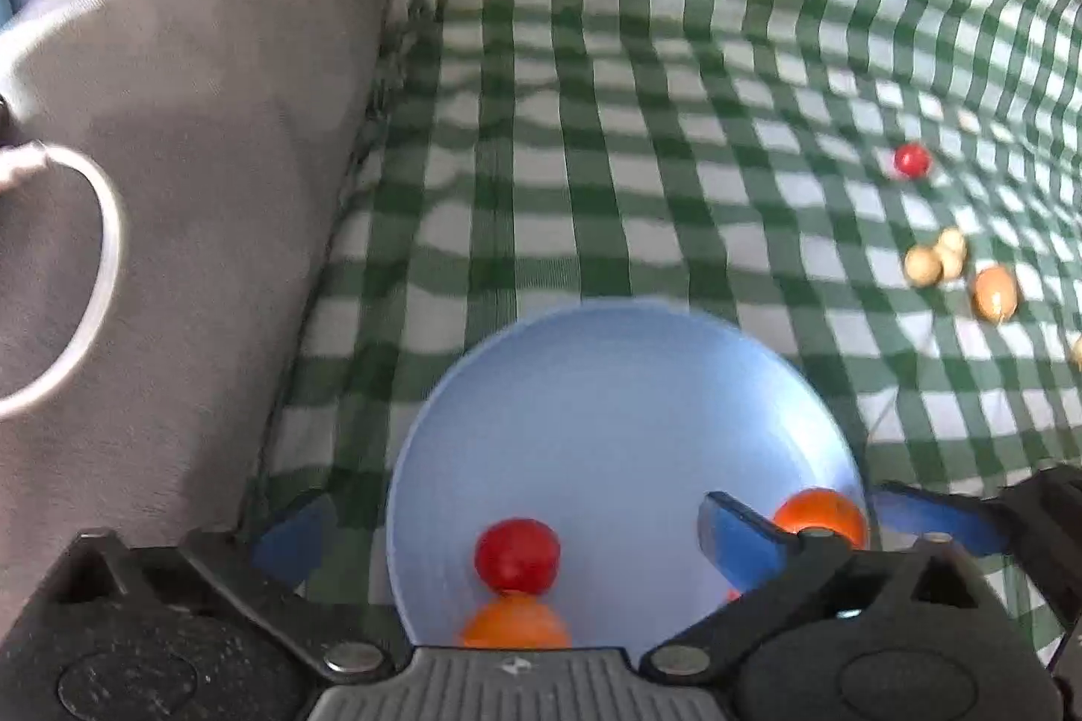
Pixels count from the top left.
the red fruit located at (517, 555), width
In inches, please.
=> Approx. 1.2 inches.
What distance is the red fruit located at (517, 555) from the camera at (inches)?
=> Approx. 7.3 inches.
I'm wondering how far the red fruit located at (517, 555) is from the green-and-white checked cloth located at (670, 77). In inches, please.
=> Approx. 14.9 inches.
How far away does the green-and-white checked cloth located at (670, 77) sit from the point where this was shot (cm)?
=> Approx. 39.0 centimeters.
